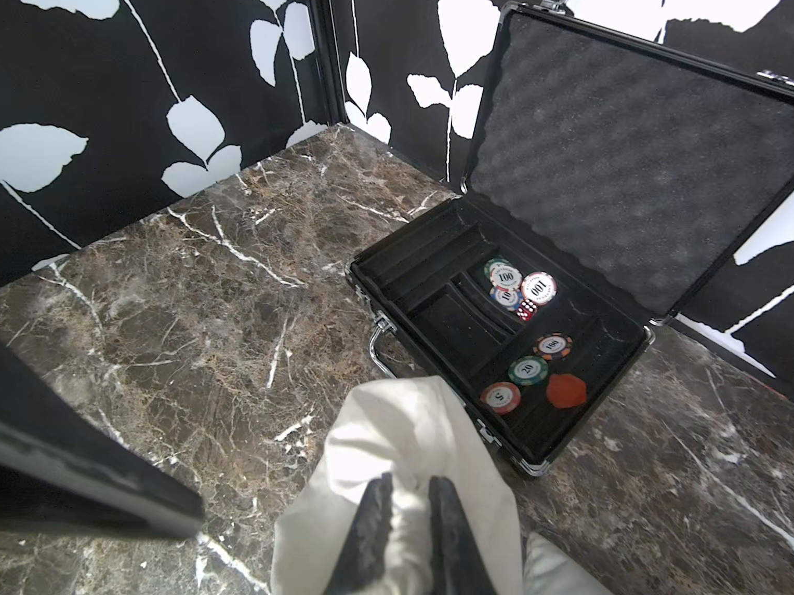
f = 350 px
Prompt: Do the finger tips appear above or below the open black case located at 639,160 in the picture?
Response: In the picture, the finger tips are below the open black case located at 639,160.

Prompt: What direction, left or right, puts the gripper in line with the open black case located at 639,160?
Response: I'd say right.

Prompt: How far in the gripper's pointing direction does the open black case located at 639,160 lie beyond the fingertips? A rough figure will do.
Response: About 29 cm along the axis.

